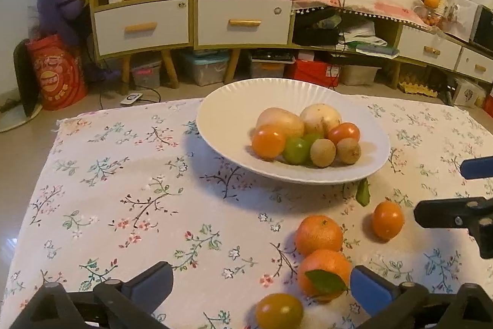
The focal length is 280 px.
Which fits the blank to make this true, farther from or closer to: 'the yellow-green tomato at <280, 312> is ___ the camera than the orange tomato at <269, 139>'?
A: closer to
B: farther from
A
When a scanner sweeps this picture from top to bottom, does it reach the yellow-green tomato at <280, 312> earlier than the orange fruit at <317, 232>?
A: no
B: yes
A
